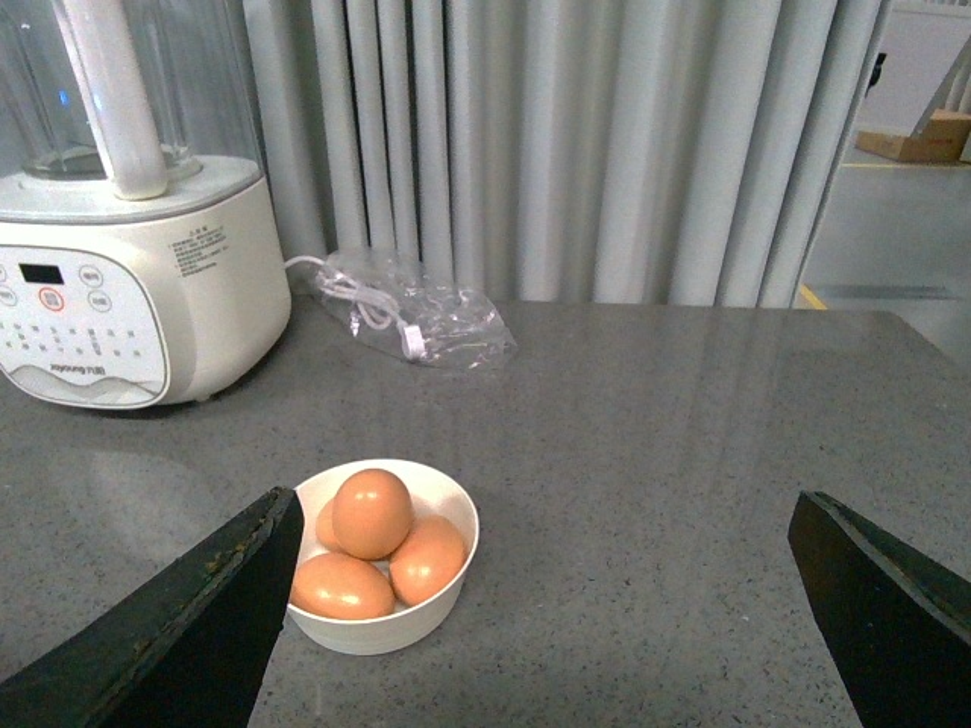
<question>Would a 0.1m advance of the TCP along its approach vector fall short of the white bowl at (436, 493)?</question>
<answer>Yes</answer>
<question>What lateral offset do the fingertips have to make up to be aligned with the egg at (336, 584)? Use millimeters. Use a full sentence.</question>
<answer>The left/right gap between the gripper fingers and the egg at (336, 584) measures 85mm to the left.</answer>
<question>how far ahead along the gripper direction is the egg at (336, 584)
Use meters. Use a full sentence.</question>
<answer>Along the gripper's pointing direction, the egg at (336, 584) lies ahead of the fingertips by 0.136m.</answer>
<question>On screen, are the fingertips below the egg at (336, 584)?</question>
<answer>No.</answer>
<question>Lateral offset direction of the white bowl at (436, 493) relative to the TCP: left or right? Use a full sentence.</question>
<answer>Horizontally, the white bowl at (436, 493) is offset from the gripper to the left.</answer>
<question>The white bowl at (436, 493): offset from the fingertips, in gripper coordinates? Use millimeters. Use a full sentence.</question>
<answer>The TCP reaches the white bowl at (436, 493) after a tool-frame translation of 40mm to the left, 184mm down and 211mm forward.</answer>
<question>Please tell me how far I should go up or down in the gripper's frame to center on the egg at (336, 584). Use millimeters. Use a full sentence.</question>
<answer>The up/down move of the end effector in its own frame that lines it up with the egg at (336, 584) is 179mm down.</answer>
